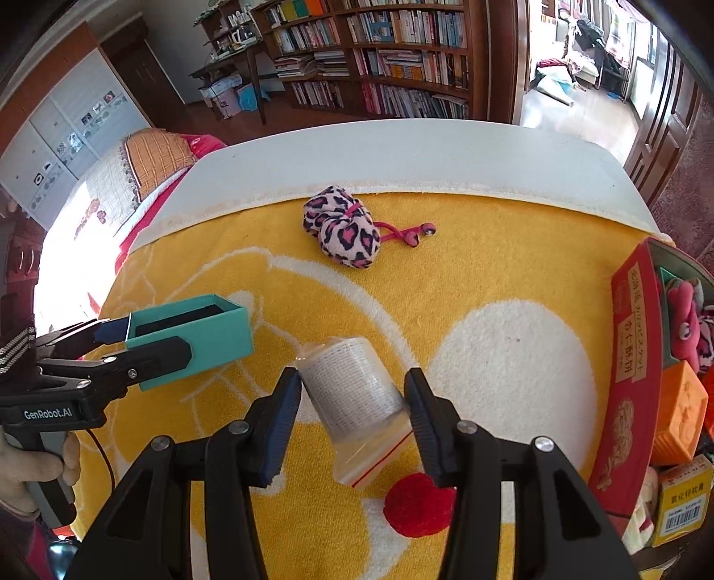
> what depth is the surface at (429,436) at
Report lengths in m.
0.080 meters
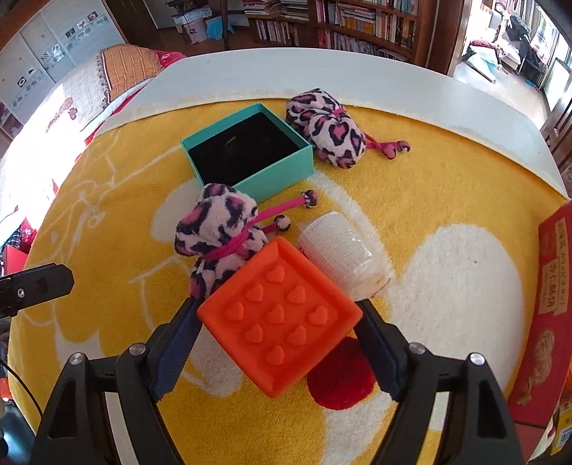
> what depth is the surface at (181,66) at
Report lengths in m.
0.357 meters
